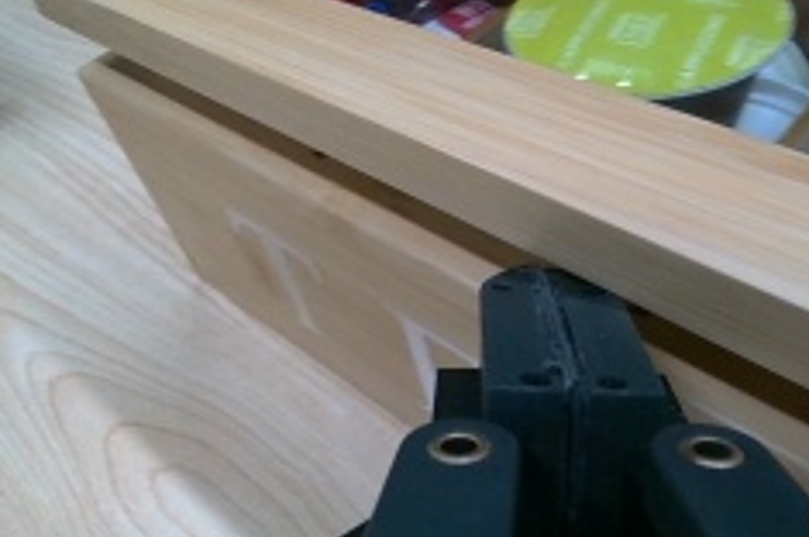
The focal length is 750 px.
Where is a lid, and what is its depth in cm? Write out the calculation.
Location: (655, 22)
Endpoints: (507, 27), (793, 27)
Size in the image = 793 − 507 = 286 px
Actual size ≈ 5.2 cm
Depth = focal length × actual size / size in the image = 750 × 5.2 / 286 = 13.6 cm
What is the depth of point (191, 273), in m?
0.234
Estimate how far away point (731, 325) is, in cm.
8.0
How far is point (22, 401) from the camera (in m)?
0.209
